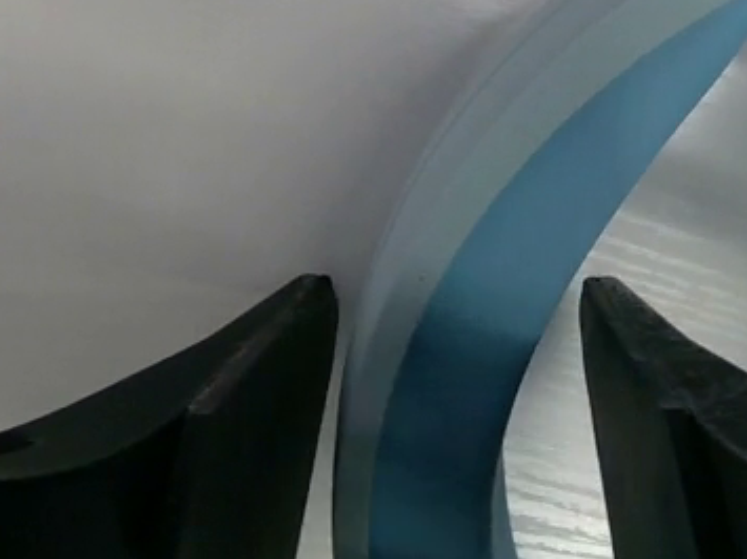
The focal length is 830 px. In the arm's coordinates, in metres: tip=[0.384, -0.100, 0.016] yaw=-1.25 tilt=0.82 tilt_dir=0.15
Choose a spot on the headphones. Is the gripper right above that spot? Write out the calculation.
Headphones: pixel (550, 141)
Spot straight below the gripper: (451, 290)
Offset right in the image ≈ 0.007 m
Offset up in the image ≈ 0.027 m
Image right, in the arm's axes = (cos(yaw), sin(yaw)) = (cos(-1.25), sin(-1.25)) = (0.315, -0.949)
Image up, in the arm's axes = (-sin(yaw), cos(yaw)) = (0.949, 0.315)
Move = offset right × image right + offset up × image up = 0.007 × (0.315, -0.949) + 0.027 × (0.949, 0.315) = (0.028, 0.002) m
Goal = tip + move = (0.384, -0.100) + (0.028, 0.002) = (0.412, -0.098) m
Length of the move = √(0.028² + 0.002²) = 0.028 m
Lined up (within 0.02 m)? 0.028 ≥ 0.02, so no
